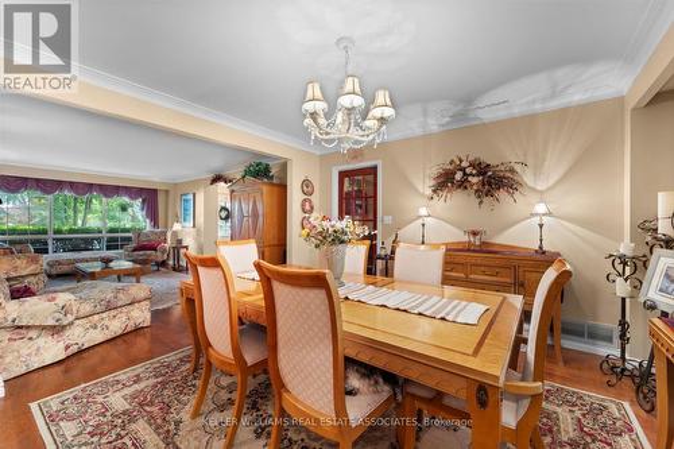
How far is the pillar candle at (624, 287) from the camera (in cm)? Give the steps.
Edges: (622, 277), (622, 297)
Physical span: about 15.4 cm
Span in the image = 297 - 277 = 20 px
Focal length: about 280 px
Depth = focal length * physical span / span in the image = 280 * 15.4 / 20 = 215.6 cm
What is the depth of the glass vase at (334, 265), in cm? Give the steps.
Edges: (342, 244), (338, 286)
Physical span: about 28.8 cm
Span in the image = sqrt((342 - 338)^2 + (286 - 244)^2) = 42 px
Depth = focal length * physical span / span in the image = 280 * 28.8 / 42 = 192.0 cm
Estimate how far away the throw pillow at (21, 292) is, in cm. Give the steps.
Edges: (10, 297), (35, 292)
Physical span: about 24.6 cm
Span in the image = sqrt((35 - 10)^2 + (297 - 292)^2) = 25 px
Depth = focal length * physical span / span in the image = 280 * 24.6 / 25 = 275.5 cm
